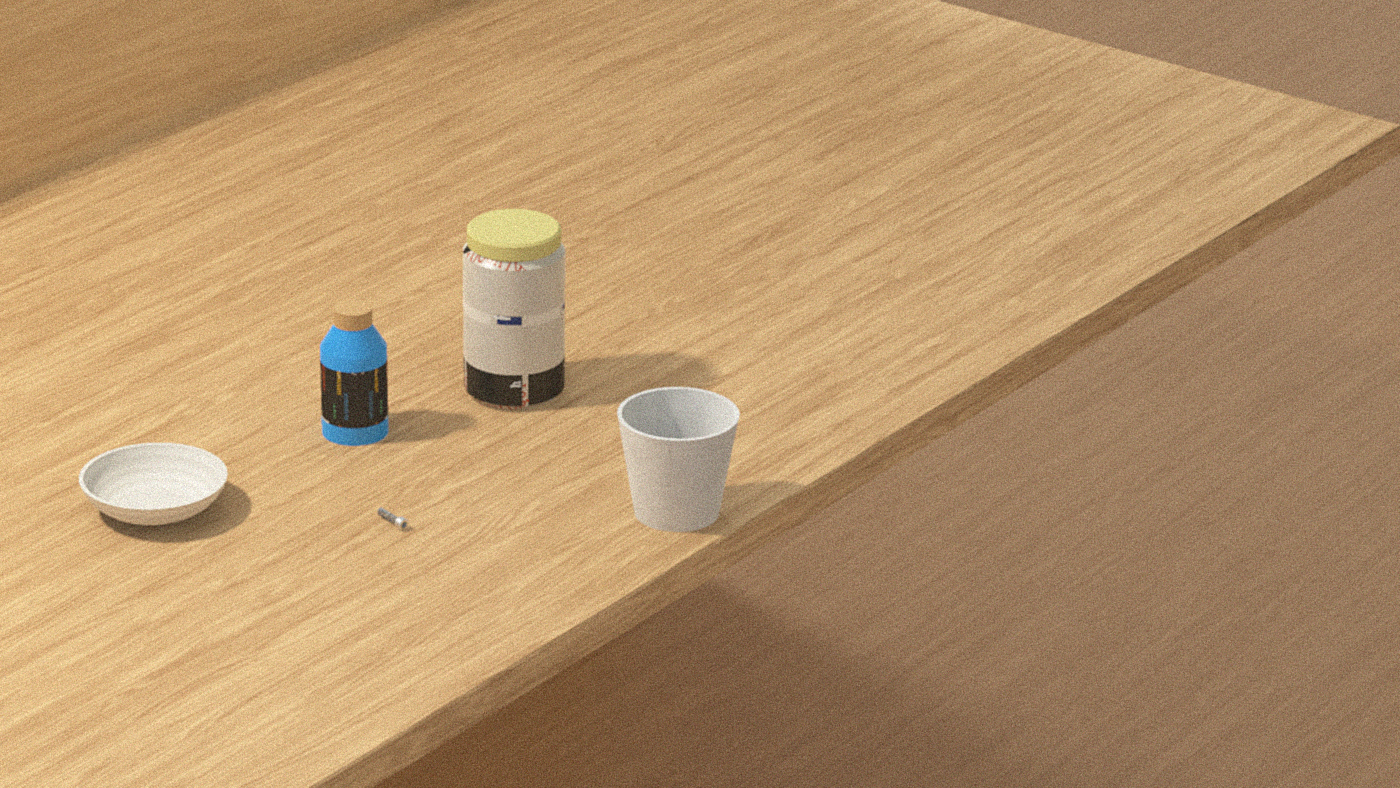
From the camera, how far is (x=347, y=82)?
12.757ft

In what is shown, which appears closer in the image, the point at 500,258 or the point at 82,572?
the point at 82,572

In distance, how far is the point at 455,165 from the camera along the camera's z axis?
3712 mm

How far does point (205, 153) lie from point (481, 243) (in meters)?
0.592

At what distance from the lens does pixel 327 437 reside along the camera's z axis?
10.538 feet

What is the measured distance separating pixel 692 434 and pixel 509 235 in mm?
229

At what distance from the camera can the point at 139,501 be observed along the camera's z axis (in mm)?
3106

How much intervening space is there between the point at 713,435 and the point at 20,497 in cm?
52.5

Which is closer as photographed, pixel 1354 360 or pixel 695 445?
pixel 695 445

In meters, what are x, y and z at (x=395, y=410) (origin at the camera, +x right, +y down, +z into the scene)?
(-0.238, 0.013, 3.262)

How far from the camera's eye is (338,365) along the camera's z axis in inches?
125.06

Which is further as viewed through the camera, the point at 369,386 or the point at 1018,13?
the point at 1018,13

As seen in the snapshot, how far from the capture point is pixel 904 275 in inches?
138.29

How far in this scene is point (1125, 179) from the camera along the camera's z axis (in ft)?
12.172

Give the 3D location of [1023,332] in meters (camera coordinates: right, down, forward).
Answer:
(0.265, -0.050, 3.413)

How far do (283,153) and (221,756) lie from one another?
3.456ft

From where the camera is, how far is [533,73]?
3.917 metres
